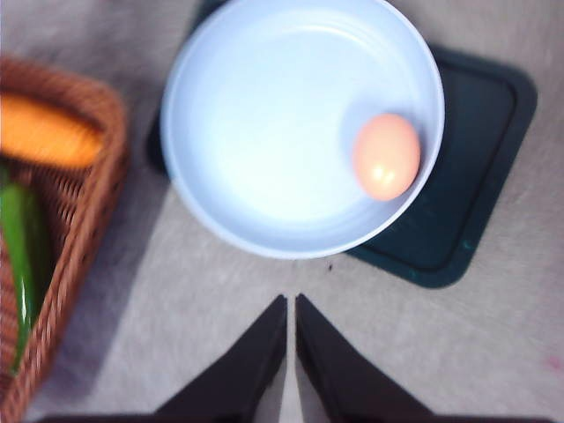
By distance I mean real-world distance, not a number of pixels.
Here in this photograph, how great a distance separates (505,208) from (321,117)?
0.146 metres

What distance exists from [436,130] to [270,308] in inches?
7.80

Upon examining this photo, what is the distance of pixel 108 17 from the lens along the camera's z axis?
13.96 inches

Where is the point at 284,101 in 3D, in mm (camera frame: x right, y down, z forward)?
(-4, -84, 308)

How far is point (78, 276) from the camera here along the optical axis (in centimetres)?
31.4

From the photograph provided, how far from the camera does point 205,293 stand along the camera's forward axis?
0.318 metres

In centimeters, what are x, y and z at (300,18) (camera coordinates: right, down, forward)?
(0.8, -14.3, 29.8)

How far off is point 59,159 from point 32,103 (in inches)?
1.97

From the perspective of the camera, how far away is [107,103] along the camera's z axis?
279 mm

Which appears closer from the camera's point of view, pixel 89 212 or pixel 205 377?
pixel 205 377

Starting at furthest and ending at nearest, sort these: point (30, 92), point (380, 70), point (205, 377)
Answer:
1. point (30, 92)
2. point (380, 70)
3. point (205, 377)

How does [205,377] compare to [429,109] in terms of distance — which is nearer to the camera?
[205,377]

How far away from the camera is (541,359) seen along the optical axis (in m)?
0.267

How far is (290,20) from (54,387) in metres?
0.355

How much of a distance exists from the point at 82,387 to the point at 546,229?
376mm

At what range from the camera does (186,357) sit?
0.316 meters

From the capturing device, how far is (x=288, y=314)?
0.300m

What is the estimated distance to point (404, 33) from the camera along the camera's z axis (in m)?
0.270

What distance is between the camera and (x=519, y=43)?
28.4 centimetres

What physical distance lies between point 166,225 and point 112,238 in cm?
5.0

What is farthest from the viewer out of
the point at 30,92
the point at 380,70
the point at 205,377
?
the point at 30,92

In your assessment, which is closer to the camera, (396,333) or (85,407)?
(396,333)

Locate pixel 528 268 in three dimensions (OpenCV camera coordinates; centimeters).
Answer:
(16.2, 3.9, 27.3)
